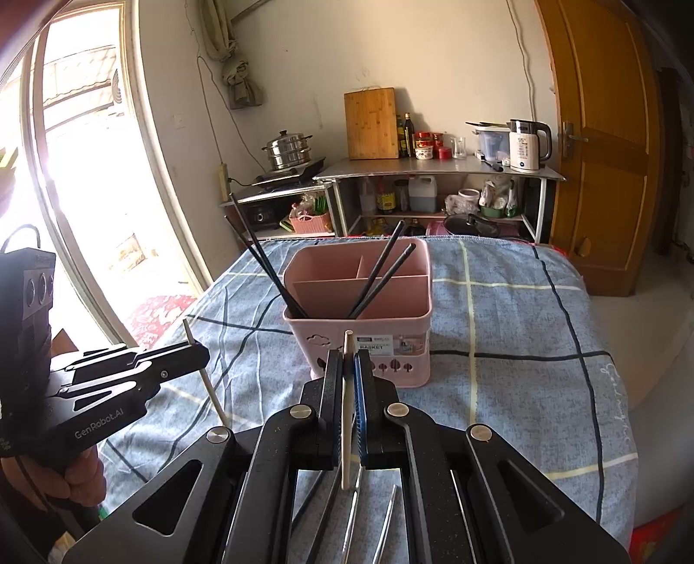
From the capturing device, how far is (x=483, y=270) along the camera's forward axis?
1.410 ft

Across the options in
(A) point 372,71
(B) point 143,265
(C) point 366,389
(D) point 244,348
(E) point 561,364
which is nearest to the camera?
(C) point 366,389

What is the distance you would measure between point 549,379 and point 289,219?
146.2 centimetres

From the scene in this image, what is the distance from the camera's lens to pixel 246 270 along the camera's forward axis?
59.4cm

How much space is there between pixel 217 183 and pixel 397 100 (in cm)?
116.4

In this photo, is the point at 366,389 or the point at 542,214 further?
the point at 542,214

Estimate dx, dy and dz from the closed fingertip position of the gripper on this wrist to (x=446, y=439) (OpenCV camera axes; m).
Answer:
(0.028, 0.007, -0.064)

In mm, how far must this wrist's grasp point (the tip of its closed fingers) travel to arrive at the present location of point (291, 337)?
273

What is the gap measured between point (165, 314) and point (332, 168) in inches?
66.43

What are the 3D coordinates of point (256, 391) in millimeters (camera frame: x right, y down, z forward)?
(-117, 130, 318)

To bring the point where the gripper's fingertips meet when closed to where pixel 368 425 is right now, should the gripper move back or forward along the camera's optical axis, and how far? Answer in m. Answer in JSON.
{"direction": "back", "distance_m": 0.057}

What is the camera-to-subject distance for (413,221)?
5.159 feet

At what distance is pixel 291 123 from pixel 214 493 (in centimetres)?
187.3

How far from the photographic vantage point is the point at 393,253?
0.293 m

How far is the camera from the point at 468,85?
3.371ft

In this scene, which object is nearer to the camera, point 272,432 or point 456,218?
point 272,432

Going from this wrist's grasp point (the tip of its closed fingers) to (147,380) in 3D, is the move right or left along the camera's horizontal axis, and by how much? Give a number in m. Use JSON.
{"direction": "left", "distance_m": 0.116}

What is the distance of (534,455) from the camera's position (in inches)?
6.93

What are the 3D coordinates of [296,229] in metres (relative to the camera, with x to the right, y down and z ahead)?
(-0.273, -0.339, 1.433)

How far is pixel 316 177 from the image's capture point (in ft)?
3.997

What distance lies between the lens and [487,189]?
47.53 inches

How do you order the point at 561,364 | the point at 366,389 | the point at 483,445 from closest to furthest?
the point at 483,445 → the point at 366,389 → the point at 561,364

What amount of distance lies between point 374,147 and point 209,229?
107.9 centimetres

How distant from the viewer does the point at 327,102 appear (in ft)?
4.410

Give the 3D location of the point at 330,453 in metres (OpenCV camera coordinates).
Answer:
(-0.004, 0.044, 0.063)

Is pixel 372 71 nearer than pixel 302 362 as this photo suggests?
No

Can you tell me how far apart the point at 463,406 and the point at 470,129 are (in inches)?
59.67
